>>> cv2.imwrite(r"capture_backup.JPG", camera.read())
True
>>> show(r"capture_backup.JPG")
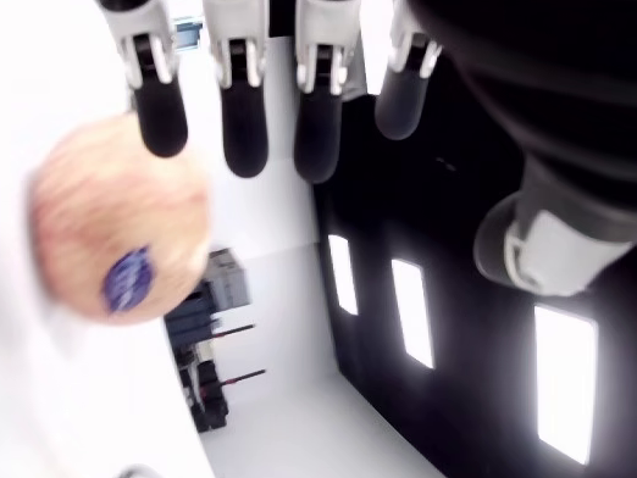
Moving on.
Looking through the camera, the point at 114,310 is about 6.7 inches away.
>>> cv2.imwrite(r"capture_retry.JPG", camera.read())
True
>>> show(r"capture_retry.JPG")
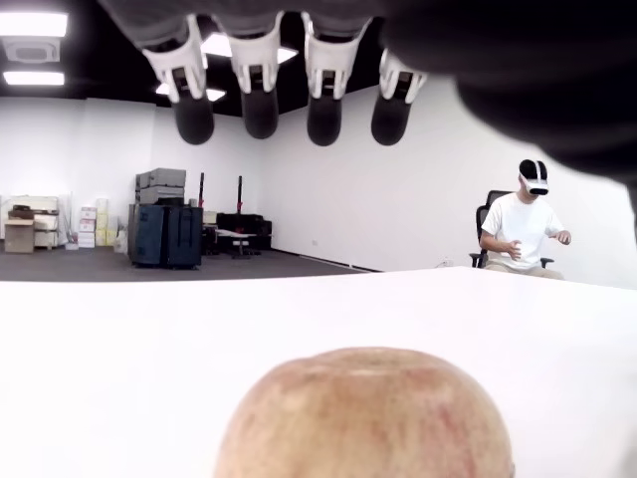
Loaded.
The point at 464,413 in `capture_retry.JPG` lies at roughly 3.0 inches from the camera.
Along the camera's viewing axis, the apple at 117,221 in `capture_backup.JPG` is 6.4 inches out.
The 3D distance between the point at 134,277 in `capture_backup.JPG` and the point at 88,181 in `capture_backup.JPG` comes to 1.5 inches.
